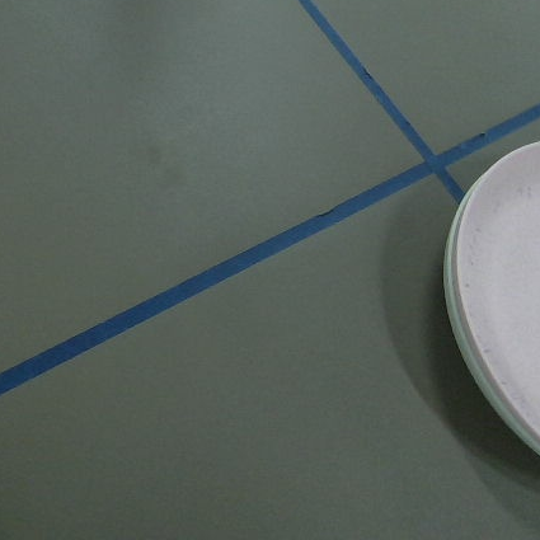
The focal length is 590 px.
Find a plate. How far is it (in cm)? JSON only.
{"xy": [525, 238], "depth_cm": 38.2}
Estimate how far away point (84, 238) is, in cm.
33.8
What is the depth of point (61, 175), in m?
0.351
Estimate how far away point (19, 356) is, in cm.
30.6
